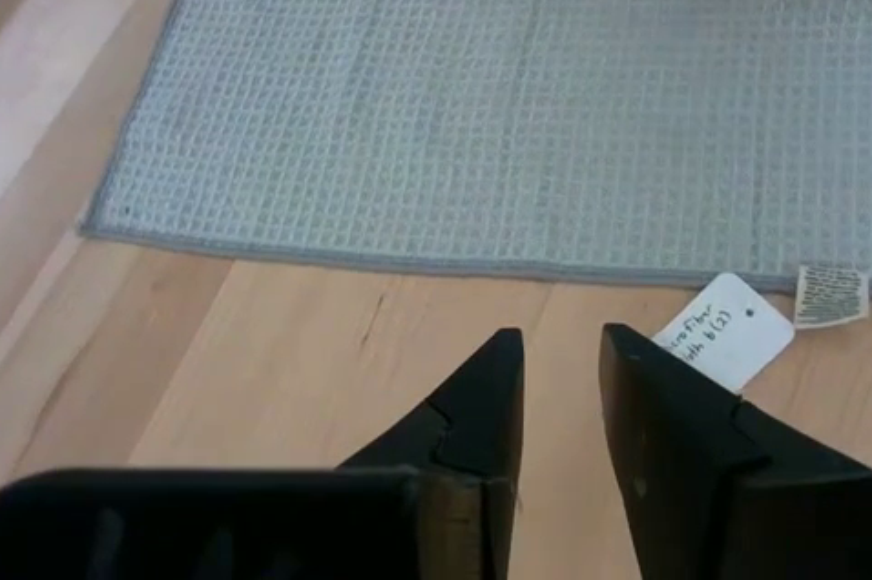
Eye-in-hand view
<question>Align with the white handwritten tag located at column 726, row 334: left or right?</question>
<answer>Easy: right.</answer>
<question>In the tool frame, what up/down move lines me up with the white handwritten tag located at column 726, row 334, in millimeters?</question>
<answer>Move the gripper 50 millimeters down.</answer>
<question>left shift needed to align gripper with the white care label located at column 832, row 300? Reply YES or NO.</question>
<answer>NO</answer>
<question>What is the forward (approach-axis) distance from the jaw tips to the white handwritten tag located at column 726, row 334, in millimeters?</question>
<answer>Approx. 107 millimeters.</answer>
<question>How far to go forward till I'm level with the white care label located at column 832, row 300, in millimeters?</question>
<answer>111 millimeters ahead.</answer>
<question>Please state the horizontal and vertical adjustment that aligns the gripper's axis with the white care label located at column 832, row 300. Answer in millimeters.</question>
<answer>Shift 118 millimeters right and 37 millimeters down.</answer>
